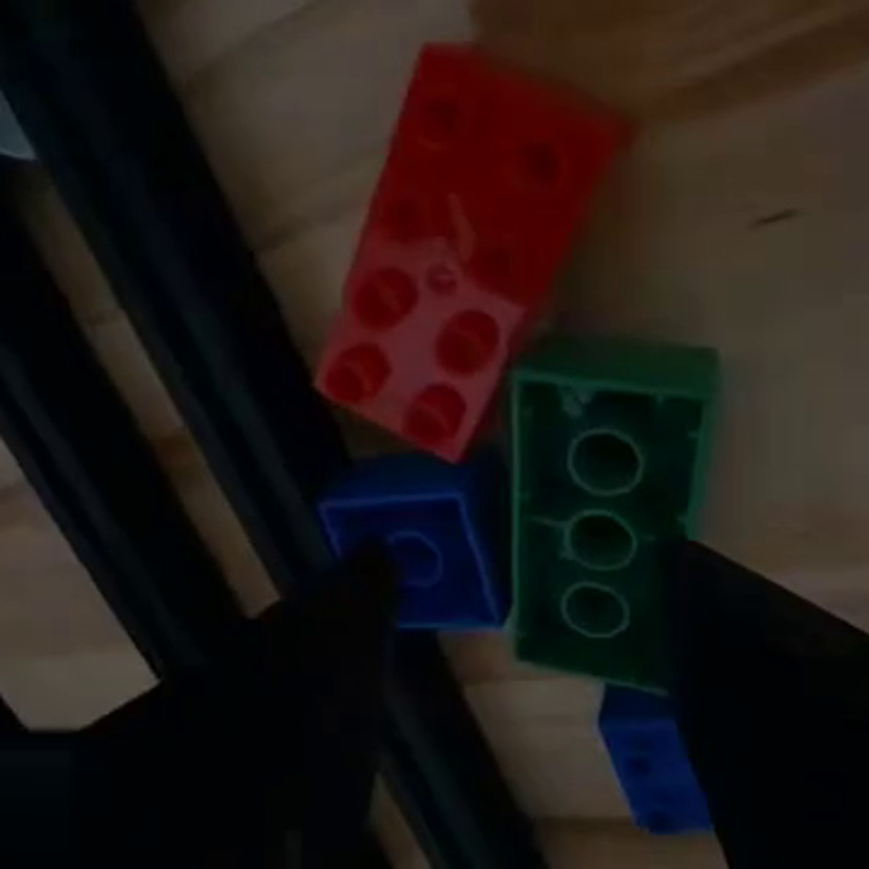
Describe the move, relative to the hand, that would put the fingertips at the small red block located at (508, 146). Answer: Left: 0.3 cm, up: 5.7 cm, forward: 2.6 cm.
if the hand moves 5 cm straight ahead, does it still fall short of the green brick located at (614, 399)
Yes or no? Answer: No.
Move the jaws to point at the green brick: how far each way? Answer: Right: 1.5 cm, up: 1.7 cm.
